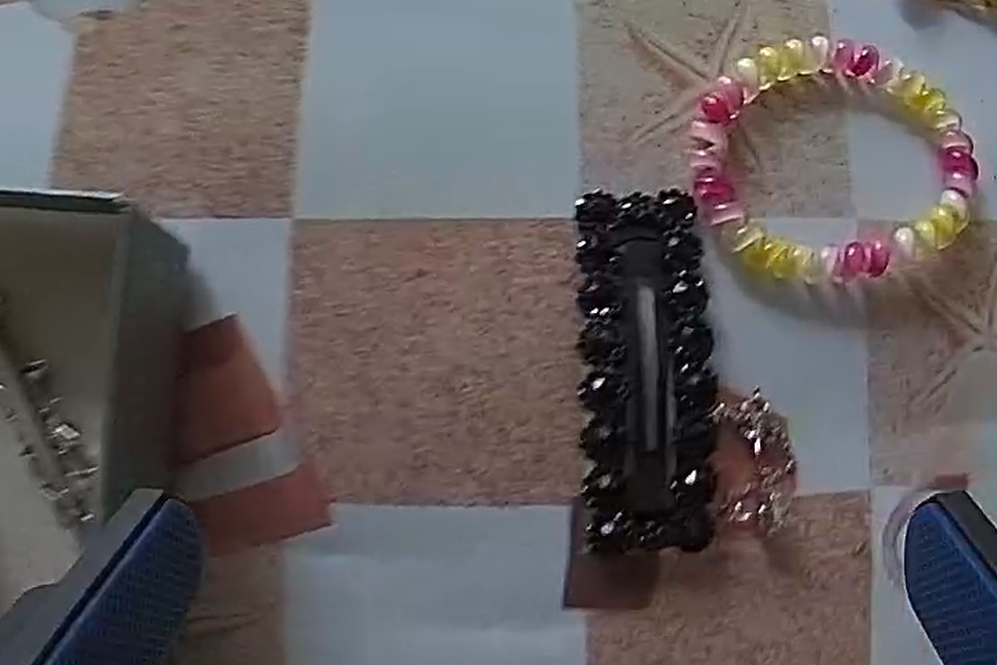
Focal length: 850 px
<question>To grasp the black hair clip near (645, 333), what opening width is needed? Reply in plain English.</question>
<answer>In reality, the black hair clip near (645, 333) is 2.6 cm wide.</answer>
<question>How long do you think the black hair clip near (645, 333) is? Reply in plain English.</question>
<answer>At full length, the black hair clip near (645, 333) measures close to 7.7 cm.</answer>
